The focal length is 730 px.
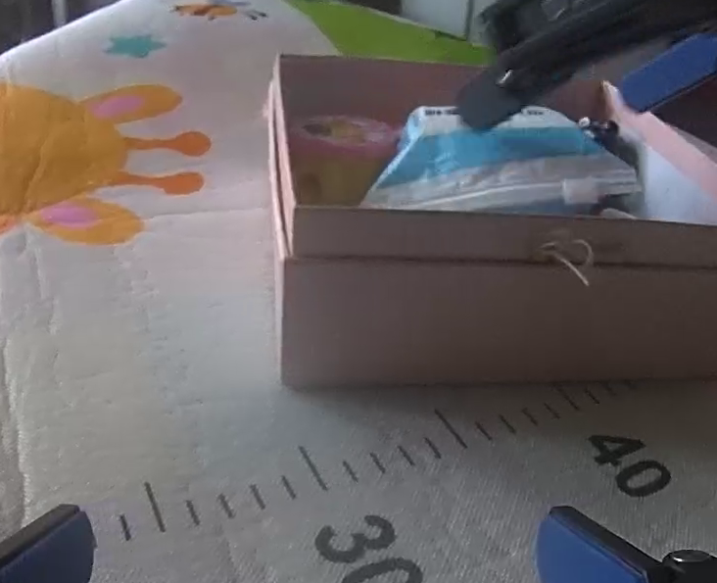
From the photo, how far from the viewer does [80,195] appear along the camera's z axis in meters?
0.372

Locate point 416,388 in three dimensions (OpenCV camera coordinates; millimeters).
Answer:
(21, 34, 260)

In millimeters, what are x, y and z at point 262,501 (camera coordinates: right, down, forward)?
(-28, 62, 209)

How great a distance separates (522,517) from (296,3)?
54.0cm

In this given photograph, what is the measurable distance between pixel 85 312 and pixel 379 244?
13.0 cm

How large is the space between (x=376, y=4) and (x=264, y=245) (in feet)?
2.055

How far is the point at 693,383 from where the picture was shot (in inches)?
10.91

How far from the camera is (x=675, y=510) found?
0.219m

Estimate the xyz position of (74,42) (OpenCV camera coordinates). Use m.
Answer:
(-0.214, -0.194, 0.510)

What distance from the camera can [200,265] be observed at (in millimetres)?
321

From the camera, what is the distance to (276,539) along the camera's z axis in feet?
0.648

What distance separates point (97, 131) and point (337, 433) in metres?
0.279

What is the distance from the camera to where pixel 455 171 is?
0.917ft

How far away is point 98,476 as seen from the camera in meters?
0.209

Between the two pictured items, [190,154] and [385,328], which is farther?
[190,154]

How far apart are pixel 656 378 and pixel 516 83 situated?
0.452ft

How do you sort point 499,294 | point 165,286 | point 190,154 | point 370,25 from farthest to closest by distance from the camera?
1. point 370,25
2. point 190,154
3. point 165,286
4. point 499,294

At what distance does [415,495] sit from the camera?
21.7 cm

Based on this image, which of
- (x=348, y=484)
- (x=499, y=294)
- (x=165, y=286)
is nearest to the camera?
(x=348, y=484)

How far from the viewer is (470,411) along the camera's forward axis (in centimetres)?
25.3

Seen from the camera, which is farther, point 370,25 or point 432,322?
point 370,25

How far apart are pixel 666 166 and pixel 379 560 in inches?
10.02
